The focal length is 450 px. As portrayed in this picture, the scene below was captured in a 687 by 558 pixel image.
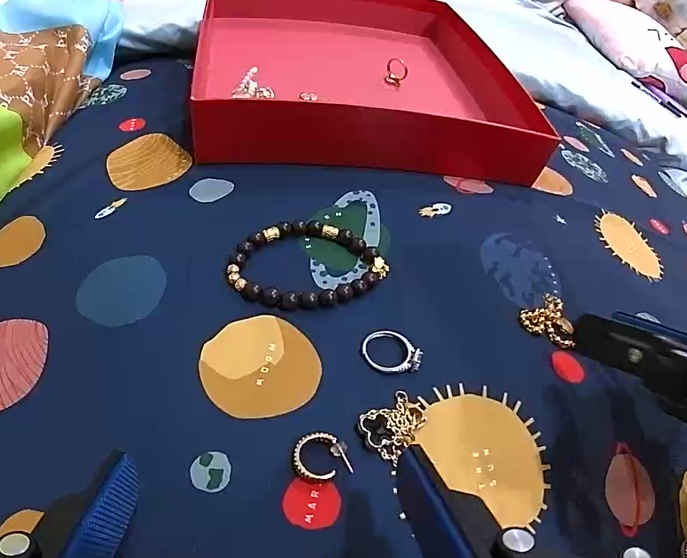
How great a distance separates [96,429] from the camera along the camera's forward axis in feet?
0.428

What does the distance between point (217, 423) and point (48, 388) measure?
6.8 cm

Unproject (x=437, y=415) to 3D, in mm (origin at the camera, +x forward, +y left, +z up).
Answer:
(164, -37, -51)

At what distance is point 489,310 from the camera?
0.691ft

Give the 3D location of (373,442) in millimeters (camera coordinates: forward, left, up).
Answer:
(151, -12, -57)

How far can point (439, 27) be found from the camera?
0.423 m

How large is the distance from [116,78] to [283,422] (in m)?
0.377

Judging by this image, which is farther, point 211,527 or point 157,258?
point 157,258

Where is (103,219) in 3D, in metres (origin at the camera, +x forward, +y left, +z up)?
(0.206, 0.122, 0.034)

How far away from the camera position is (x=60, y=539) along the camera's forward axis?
0.062m

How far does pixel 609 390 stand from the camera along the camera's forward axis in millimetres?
192

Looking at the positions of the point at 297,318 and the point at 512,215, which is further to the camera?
the point at 512,215

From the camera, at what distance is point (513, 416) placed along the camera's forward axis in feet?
0.559

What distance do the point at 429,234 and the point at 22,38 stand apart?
374 mm

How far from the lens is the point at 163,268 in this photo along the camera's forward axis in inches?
7.43

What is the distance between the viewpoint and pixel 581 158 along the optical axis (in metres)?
0.388

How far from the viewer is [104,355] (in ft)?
0.498

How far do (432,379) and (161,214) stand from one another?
154 millimetres

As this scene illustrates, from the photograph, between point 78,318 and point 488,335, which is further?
point 488,335

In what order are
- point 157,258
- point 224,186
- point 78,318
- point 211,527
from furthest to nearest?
1. point 224,186
2. point 157,258
3. point 78,318
4. point 211,527

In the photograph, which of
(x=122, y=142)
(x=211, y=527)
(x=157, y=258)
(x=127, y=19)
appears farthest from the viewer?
(x=127, y=19)

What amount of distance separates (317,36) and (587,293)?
32.4 centimetres

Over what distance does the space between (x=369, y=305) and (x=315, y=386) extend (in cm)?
5.0
